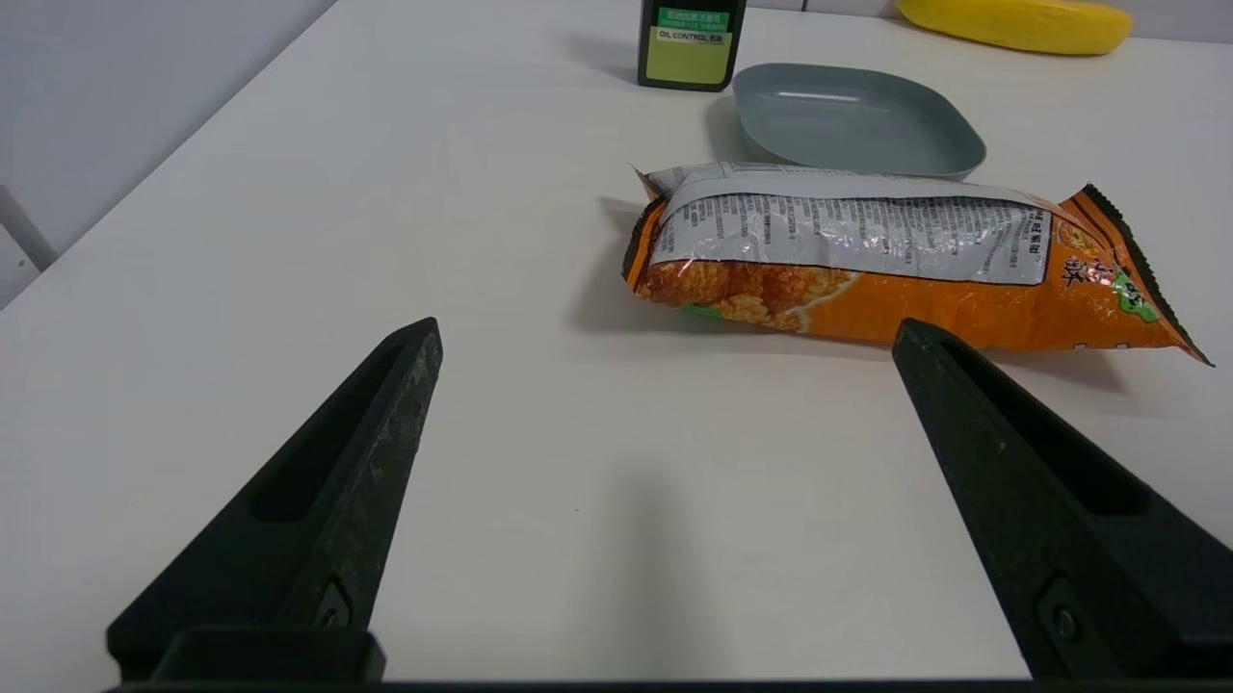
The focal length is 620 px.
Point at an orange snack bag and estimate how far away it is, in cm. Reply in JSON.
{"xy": [897, 260], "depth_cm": 22.6}
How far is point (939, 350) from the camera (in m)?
0.107
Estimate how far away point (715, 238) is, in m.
0.225
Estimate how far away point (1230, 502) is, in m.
0.209
